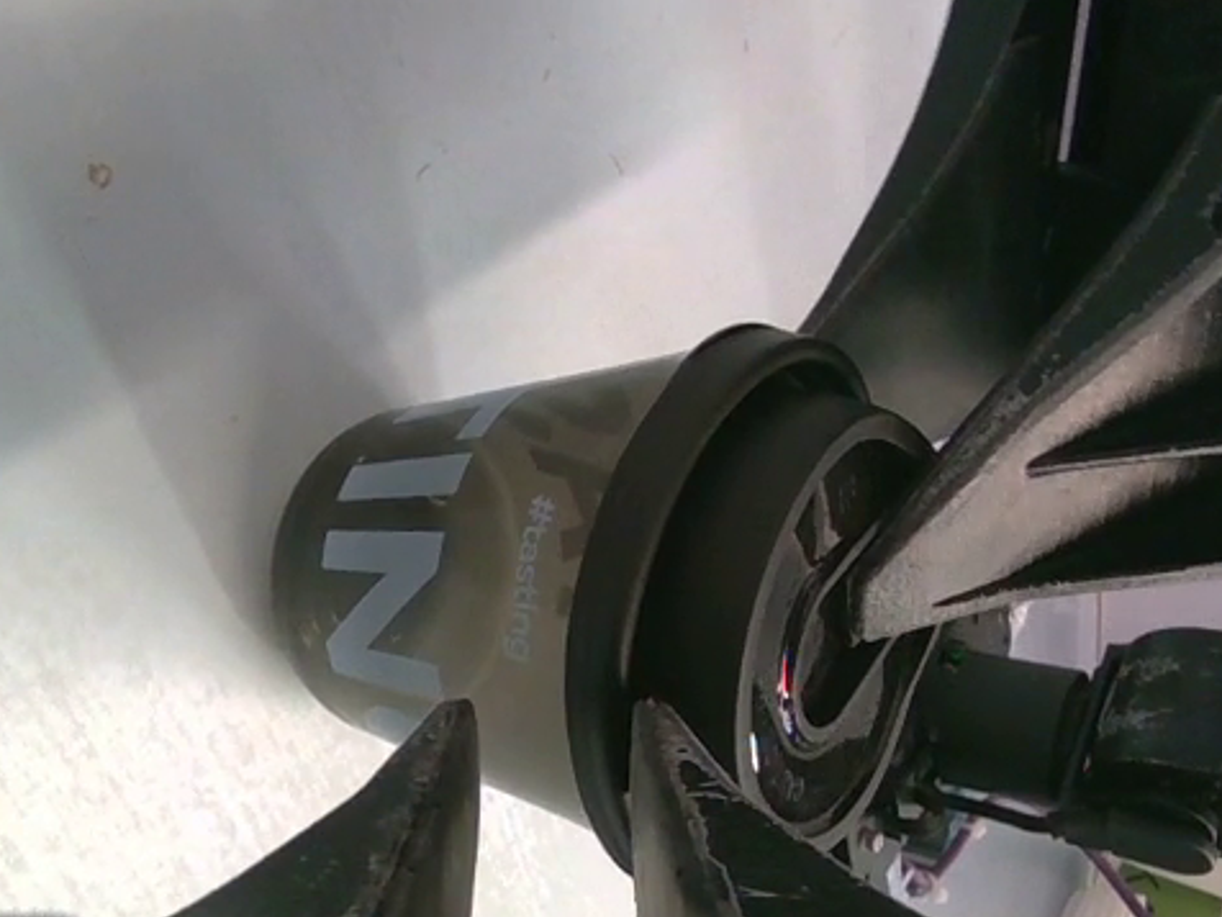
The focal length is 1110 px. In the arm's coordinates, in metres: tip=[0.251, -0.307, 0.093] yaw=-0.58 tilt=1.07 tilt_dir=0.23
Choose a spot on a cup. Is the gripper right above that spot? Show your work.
Cup: pixel (445, 576)
Going straight down, the gripper lands at: (551, 724)
Error right in the image: about 0.010 m (measured in the arm's xy plane; from this camera angle, the point appears left of the landing spot)
Error up in the image: about 0.016 m
Image right, in the arm's axes = (cos(yaw), sin(yaw)) = (cos(-0.58), sin(-0.58)) = (0.836, -0.548)
Image up, in the arm's axes = (-sin(yaw), cos(yaw)) = (0.548, 0.836)
Move = error right * image right + error up * image up = 0.010 * (0.836, -0.548) + 0.016 * (0.548, 0.836) = (0.017, 0.008) m
New position = tip + move = (0.251, -0.307) + (0.017, 0.008) = (0.268, -0.299) m
Length of the move = sqrt(0.017^2 + 0.008^2) = 0.019 m
Lined up (within 0.02 m)? 0.019 < 0.02, so yes
